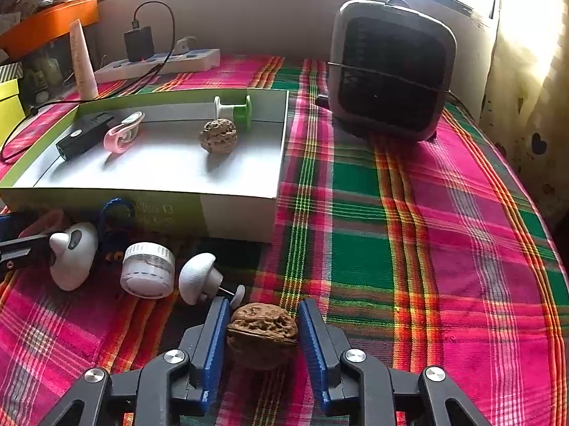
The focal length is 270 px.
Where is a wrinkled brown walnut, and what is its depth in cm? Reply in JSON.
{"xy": [218, 137], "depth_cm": 18.8}
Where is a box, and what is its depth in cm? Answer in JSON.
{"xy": [179, 179], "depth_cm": 18.9}
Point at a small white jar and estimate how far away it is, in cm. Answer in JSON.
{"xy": [149, 264], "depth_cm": 11.6}
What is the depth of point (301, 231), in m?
0.160
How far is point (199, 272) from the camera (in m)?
0.116
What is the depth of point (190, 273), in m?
0.117
